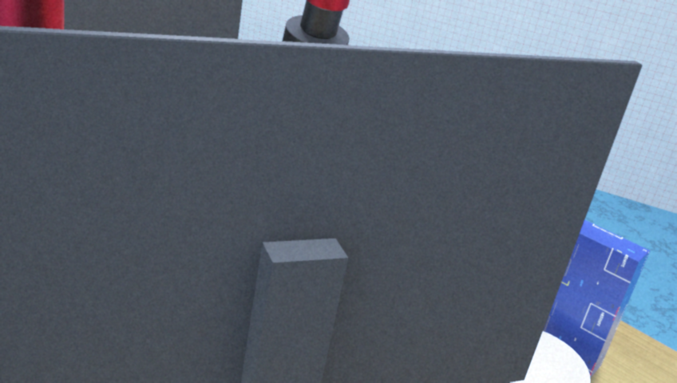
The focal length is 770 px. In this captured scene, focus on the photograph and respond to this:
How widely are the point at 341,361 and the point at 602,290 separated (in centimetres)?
39.3

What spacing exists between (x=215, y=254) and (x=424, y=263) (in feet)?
0.557

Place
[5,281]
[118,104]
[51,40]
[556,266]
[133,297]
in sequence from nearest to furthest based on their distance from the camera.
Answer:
[51,40], [118,104], [5,281], [133,297], [556,266]

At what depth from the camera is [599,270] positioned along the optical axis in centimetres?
87.5

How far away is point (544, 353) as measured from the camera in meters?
0.907

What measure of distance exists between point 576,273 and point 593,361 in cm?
11.0

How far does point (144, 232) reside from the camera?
1.635 ft

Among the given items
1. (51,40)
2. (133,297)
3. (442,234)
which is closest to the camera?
(51,40)

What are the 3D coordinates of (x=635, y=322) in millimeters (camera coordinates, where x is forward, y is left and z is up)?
(2505, -963, -425)

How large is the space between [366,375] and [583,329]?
37.4cm

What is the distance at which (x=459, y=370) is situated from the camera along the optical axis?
685 millimetres

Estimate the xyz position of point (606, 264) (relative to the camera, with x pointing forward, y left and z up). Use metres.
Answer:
(0.869, -0.301, -0.082)

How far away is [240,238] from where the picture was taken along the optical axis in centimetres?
52.8

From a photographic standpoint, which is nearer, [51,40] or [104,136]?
[51,40]

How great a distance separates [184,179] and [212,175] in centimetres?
1.8

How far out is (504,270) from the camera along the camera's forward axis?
0.641 metres

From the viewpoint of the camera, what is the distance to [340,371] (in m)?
0.629

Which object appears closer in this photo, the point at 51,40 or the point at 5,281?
the point at 51,40

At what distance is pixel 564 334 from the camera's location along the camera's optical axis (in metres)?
0.926

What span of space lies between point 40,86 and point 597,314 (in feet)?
2.248

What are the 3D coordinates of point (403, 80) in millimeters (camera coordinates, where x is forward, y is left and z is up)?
(513, -43, 73)

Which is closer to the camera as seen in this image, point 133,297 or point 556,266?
point 133,297

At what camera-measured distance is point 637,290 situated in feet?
8.815
